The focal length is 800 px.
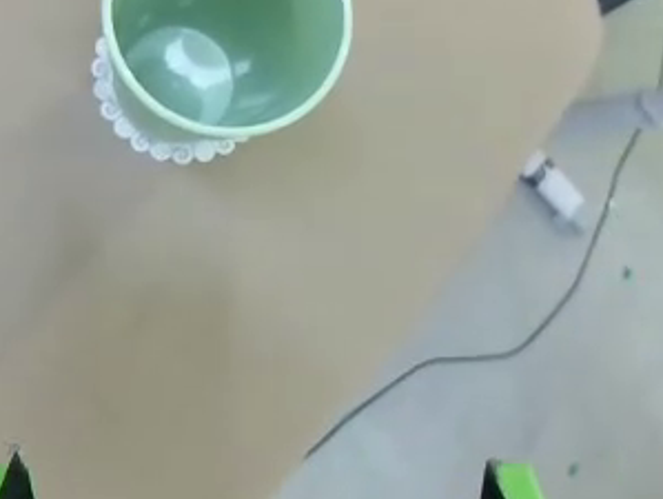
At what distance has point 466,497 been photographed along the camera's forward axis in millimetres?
1484

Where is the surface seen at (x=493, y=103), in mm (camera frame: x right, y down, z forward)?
(97, -87, 470)

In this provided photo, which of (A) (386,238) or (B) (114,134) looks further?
(A) (386,238)

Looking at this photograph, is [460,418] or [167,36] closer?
[167,36]

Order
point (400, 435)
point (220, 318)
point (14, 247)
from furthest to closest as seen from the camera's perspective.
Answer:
point (400, 435), point (220, 318), point (14, 247)

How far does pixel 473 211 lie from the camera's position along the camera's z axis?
1.537ft

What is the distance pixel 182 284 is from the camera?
1.381 ft

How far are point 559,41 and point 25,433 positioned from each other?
1.281 feet

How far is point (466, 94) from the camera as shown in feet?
1.524

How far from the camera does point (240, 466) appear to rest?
43.5 centimetres

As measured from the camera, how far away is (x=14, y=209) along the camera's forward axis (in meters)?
0.392

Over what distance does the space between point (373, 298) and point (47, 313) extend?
7.04 inches

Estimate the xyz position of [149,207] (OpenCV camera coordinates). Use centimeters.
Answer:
(-9.5, -2.2, 41.3)

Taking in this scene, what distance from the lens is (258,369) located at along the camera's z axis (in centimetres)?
43.5

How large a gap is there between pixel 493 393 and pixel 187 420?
1.145 meters

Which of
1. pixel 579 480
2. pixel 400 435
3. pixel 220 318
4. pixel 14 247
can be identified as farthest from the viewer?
pixel 579 480

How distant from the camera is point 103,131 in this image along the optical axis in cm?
40.4

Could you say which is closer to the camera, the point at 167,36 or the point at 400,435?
the point at 167,36

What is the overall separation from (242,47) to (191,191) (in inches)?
3.16

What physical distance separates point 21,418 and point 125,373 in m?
0.061

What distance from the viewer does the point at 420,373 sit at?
1.444 m

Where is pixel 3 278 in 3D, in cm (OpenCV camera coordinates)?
(-16.9, 1.5, 39.2)

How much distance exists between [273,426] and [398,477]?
1.063m
